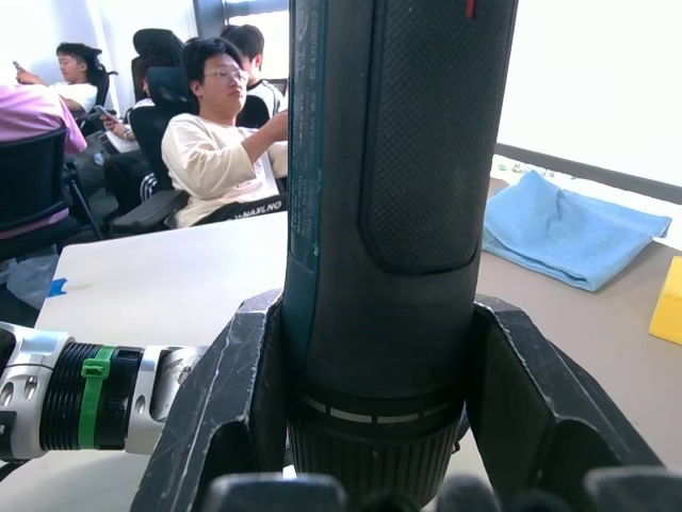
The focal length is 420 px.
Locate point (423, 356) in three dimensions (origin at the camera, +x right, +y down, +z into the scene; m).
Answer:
(0.014, 0.017, 0.073)

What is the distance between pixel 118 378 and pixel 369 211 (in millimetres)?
221

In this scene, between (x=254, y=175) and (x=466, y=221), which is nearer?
(x=466, y=221)

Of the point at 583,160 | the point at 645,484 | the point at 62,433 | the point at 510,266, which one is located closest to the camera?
the point at 645,484

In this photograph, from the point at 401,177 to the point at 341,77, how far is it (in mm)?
17

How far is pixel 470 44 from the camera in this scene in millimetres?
59

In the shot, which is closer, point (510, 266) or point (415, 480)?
point (415, 480)

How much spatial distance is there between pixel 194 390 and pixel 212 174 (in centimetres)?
102.6

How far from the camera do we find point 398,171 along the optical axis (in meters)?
0.062

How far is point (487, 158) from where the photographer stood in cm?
6.7

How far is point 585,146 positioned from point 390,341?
0.850 m

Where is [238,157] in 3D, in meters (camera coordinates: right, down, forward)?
(-0.257, -0.244, 1.022)

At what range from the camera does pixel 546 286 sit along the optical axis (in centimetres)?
49.2

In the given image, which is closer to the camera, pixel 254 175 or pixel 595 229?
pixel 595 229

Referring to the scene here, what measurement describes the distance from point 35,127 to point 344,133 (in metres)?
1.572

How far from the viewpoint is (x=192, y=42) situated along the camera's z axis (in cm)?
110.1

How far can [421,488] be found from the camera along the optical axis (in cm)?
8.8

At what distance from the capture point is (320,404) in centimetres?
7.7

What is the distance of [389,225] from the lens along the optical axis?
2.53 inches

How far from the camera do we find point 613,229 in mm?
555

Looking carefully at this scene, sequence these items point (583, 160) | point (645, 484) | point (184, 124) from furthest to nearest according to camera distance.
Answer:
point (184, 124), point (583, 160), point (645, 484)

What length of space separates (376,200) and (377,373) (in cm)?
3.0

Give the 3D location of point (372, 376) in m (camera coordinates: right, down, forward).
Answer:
(0.005, 0.021, 0.073)
